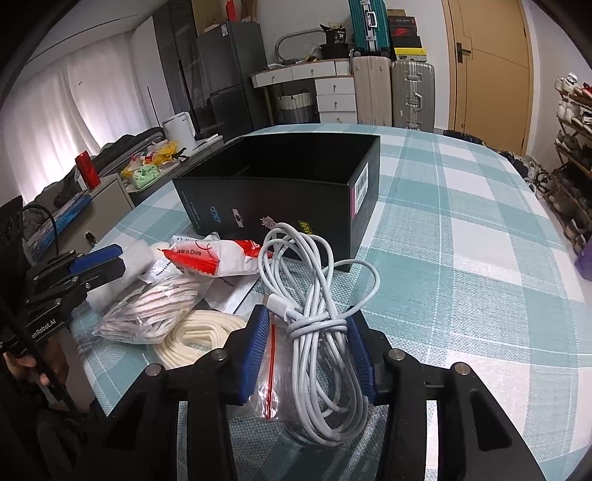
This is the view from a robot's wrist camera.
Input: Tell me the distance between the spot at (x=229, y=86) and the spot at (x=362, y=120). Answer in metres. Just the number.
Output: 1.43
Input: Looking at this photo, would you say the spot at (x=362, y=120) is nearer to the camera than the spot at (x=185, y=130)? (yes/no)
Output: no
Input: Which has the larger depth value, the spot at (x=332, y=72) or the spot at (x=229, y=86)?
Output: spot at (x=229, y=86)
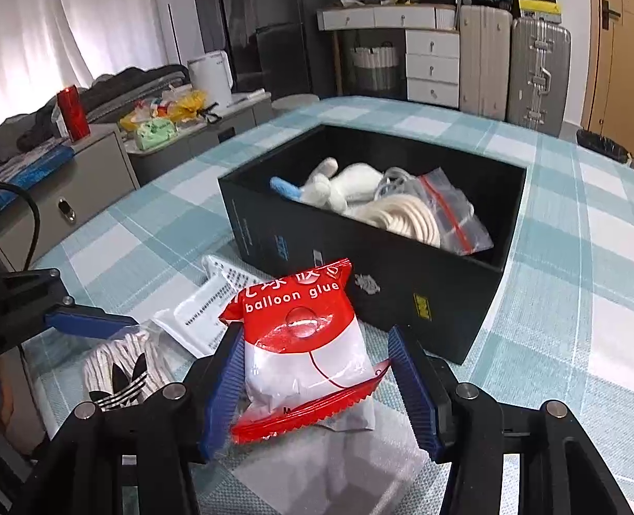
Input: Tell me the distance between the spot at (x=307, y=491) and the spot at (x=267, y=201). Answer in metres. Just the number.
Output: 0.15
Input: Looking at this photo, would you say the spot at (x=168, y=300) is nearer to the camera than the spot at (x=267, y=201)? (yes/no)
Output: no
Input: Which has the larger depth value, the spot at (x=565, y=388) or the spot at (x=296, y=105)?
Output: spot at (x=296, y=105)
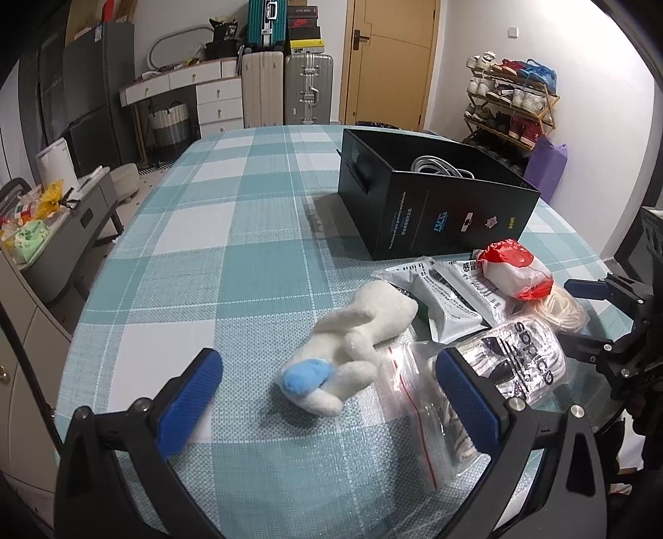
Input: Tell me the distance between the spot at (x=418, y=433) and the spot at (x=399, y=328). Answer in metres. Just the number.
Output: 0.06
Input: Looking at this photo, would you say the spot at (x=283, y=261) is nearer to the camera than the spot at (x=483, y=322)? (yes/no)
Output: no
Input: Which has the larger depth value, the spot at (x=177, y=139) or the spot at (x=418, y=433)?
Output: spot at (x=177, y=139)
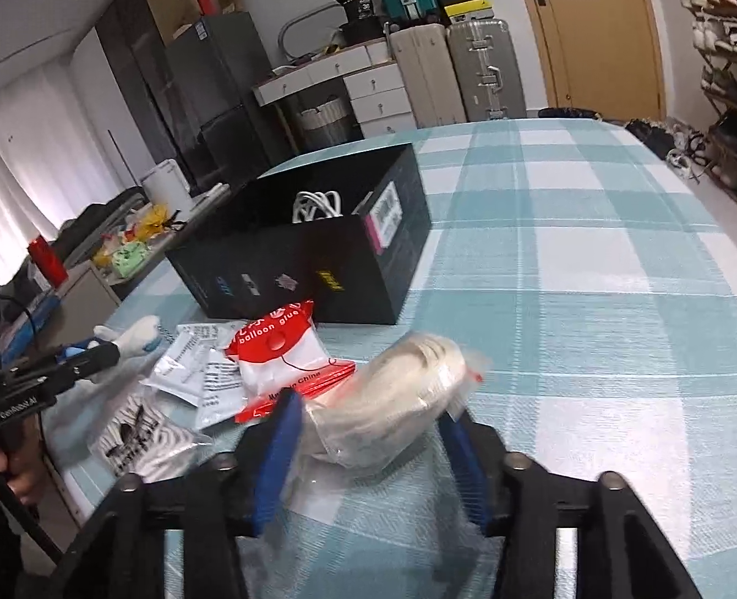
Input: Tell me the distance between the spot at (x=361, y=444) and the spot at (x=251, y=37). Answer in metres. Just the number.
Output: 2.81
Input: Looking at this photo, would you say the spot at (x=629, y=283) is nearer to the camera than the spot at (x=105, y=162)? (yes/no)
Output: yes
Input: Which has the larger depth value, the spot at (x=262, y=134) or the spot at (x=215, y=476)?
Output: spot at (x=262, y=134)
